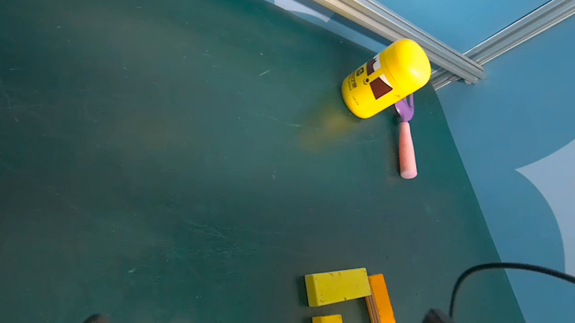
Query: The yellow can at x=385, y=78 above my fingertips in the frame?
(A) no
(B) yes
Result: B
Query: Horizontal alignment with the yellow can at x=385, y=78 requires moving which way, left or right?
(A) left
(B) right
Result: B
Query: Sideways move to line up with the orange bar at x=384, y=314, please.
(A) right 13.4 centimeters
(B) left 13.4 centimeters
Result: A
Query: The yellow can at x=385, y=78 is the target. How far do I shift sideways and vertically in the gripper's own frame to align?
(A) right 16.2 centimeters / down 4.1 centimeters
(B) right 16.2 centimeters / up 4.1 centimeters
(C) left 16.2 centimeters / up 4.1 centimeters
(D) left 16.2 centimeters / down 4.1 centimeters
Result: A
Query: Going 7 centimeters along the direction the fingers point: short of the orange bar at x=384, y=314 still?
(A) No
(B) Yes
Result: B
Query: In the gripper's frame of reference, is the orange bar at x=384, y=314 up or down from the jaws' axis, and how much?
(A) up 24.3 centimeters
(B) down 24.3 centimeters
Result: B
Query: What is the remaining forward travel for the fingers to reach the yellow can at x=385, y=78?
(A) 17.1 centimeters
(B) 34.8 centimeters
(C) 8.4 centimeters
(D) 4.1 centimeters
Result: B
